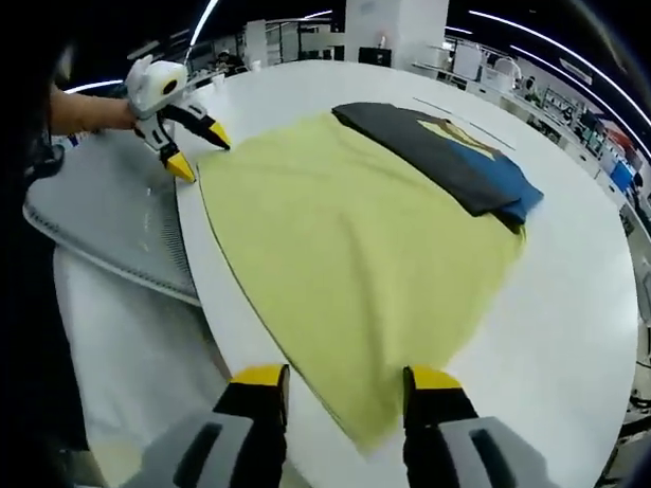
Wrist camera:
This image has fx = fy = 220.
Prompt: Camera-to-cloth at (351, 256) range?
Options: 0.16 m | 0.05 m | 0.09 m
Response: 0.16 m

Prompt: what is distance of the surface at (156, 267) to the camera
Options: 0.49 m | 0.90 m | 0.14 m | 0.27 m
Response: 0.14 m

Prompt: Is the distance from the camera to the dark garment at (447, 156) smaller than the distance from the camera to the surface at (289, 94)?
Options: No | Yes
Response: Yes

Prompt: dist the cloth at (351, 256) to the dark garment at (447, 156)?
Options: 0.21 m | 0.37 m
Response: 0.21 m

